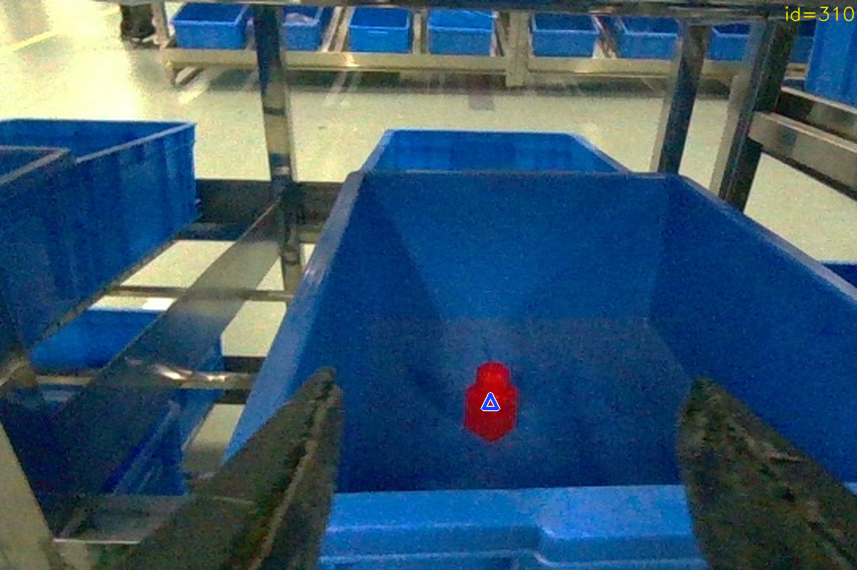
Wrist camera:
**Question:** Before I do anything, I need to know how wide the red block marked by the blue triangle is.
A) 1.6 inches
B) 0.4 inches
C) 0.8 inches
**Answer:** A

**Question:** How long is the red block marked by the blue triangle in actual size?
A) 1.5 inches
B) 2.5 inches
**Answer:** B

